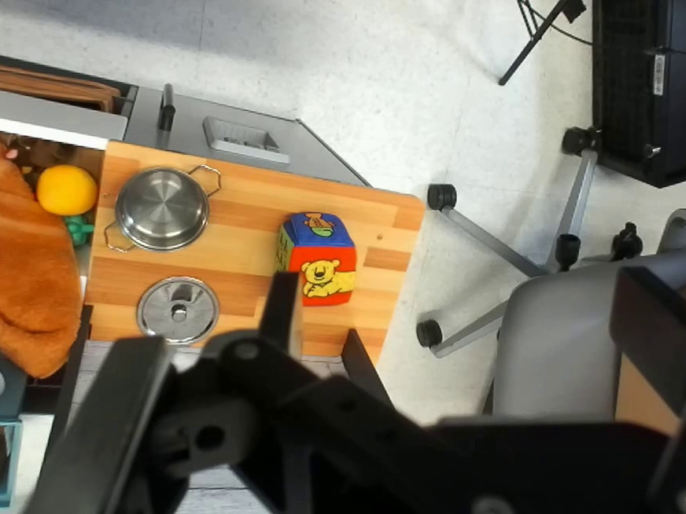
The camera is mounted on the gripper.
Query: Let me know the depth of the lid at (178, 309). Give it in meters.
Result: Approx. 0.709 m.
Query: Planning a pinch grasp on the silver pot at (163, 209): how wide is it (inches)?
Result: Approx. 3.8 in.
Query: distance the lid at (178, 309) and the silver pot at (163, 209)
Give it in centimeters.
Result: Approx. 14.4 cm.
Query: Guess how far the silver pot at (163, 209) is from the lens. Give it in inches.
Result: Approx. 24.8 in.
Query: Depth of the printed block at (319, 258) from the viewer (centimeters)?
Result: Approx. 62.4 cm.
